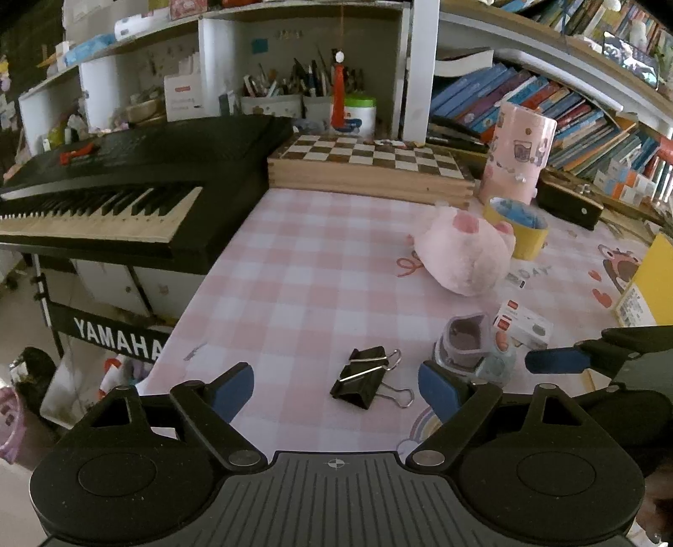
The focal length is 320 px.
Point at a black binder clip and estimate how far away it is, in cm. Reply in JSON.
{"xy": [364, 377], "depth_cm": 19.9}
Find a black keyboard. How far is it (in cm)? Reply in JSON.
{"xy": [105, 198], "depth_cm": 39.1}
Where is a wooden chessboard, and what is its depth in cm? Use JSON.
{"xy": [370, 164], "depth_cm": 39.1}
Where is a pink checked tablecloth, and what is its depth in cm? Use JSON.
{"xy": [320, 269], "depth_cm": 29.9}
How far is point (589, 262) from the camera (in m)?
0.343
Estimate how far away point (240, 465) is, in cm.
5.7
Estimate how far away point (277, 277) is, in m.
0.290
